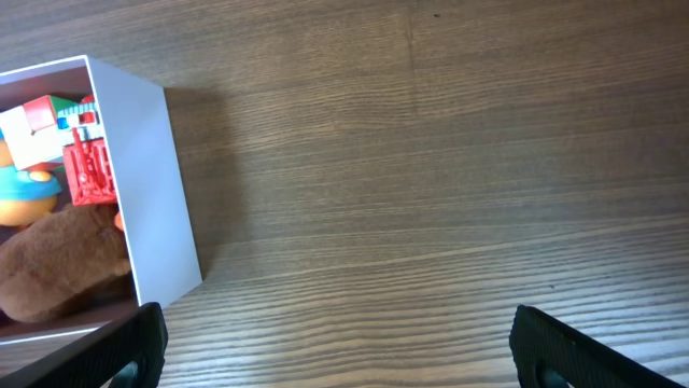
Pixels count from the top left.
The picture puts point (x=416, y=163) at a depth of 315 millimetres.
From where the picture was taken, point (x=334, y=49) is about 314 millimetres away.
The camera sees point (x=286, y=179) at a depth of 323 millimetres.
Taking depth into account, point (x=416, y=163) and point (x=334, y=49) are 127 millimetres apart.
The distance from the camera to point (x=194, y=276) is 320 millimetres.
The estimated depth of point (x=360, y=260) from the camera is 322 millimetres.
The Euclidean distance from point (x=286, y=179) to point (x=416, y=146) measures 121 millimetres.
